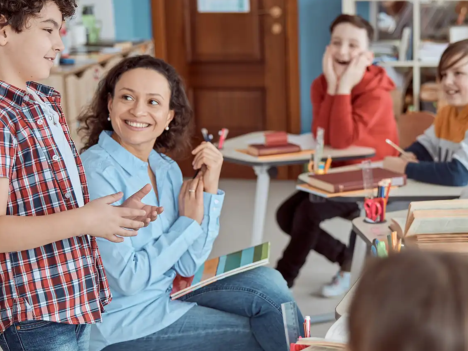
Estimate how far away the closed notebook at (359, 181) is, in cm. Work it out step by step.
Edges: (308, 184), (404, 174)
Real size ≈ 34.6 cm
Size in the image = √((404 - 308)² + (184 - 174)²) = 97 px
Focal length ≈ 890 px
Distance from the camera = focal length × real size / size in the image = 890 × 34.6 / 97 = 317.5 cm
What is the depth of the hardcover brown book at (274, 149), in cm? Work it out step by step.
Edges: (239, 150), (301, 148)
Real size ≈ 26.0 cm
Size in the image = √((301 - 239)² + (150 - 148)²) = 62 px
Distance from the camera = focal length × real size / size in the image = 890 × 26.0 / 62 = 373.2 cm
